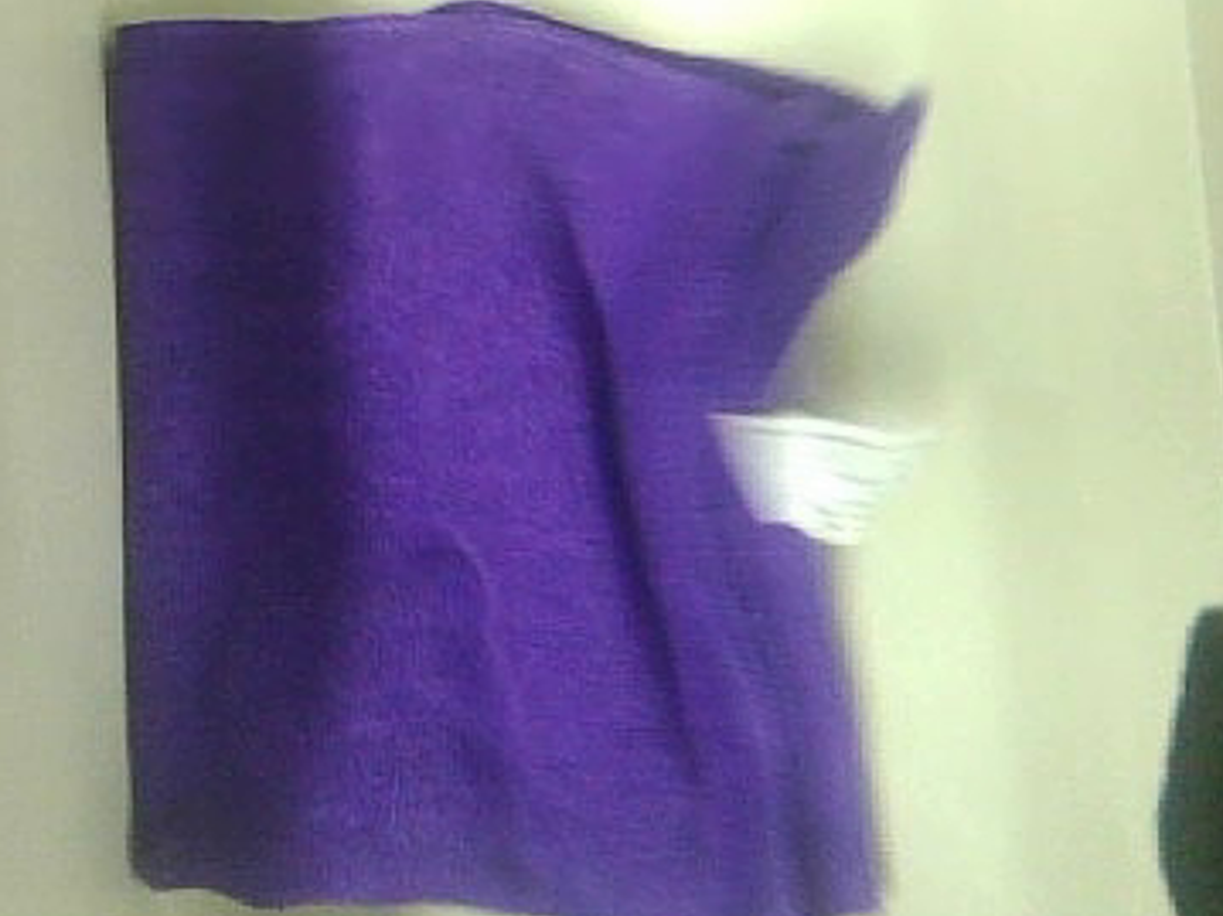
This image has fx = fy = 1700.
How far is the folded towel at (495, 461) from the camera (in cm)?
34.6
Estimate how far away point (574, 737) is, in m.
0.340
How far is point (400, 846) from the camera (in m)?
0.344
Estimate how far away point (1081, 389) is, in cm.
34.5
